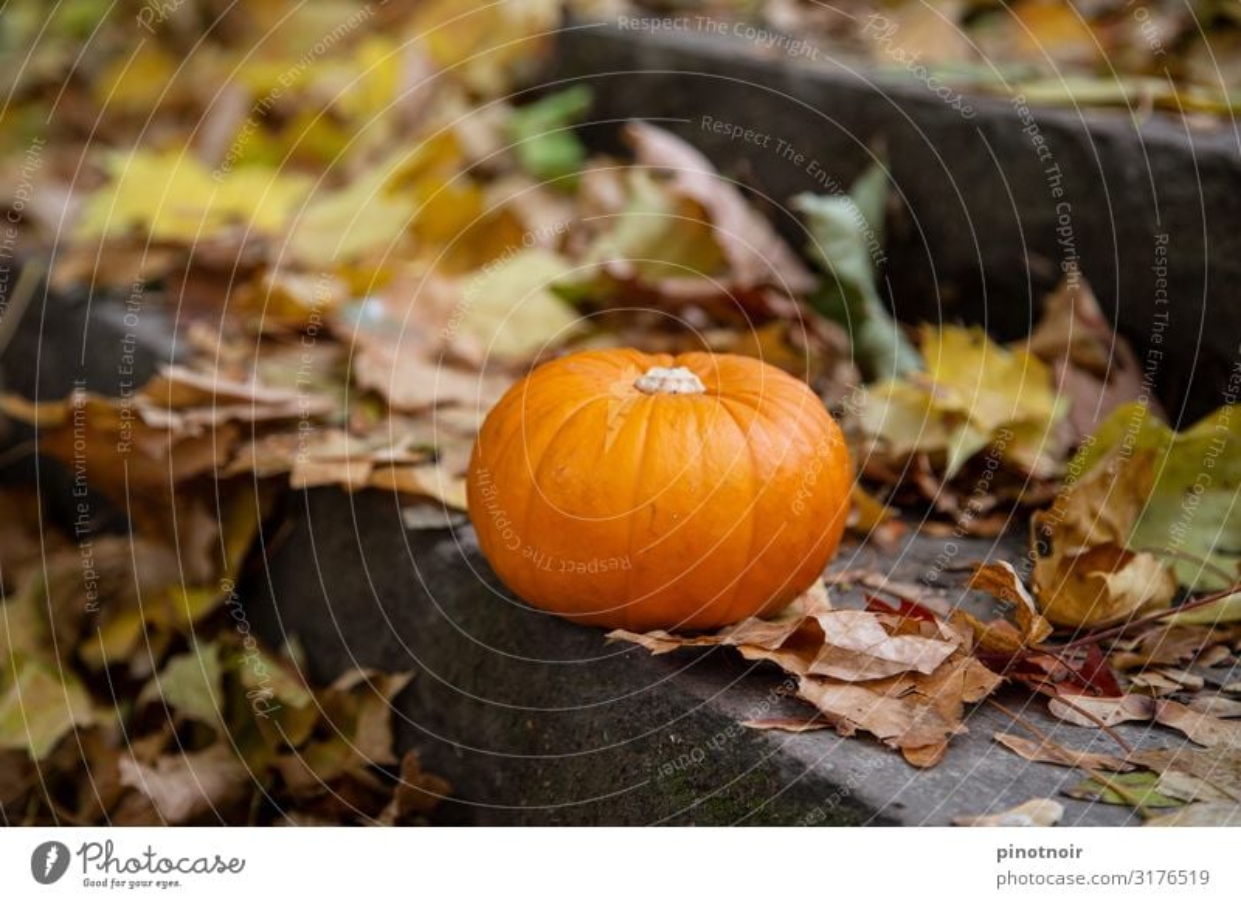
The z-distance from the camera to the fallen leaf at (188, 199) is 1543 mm.
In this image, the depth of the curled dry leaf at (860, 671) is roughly 842 mm.
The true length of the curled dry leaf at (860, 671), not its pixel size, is 161 mm.
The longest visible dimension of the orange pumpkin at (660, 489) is 170 mm.
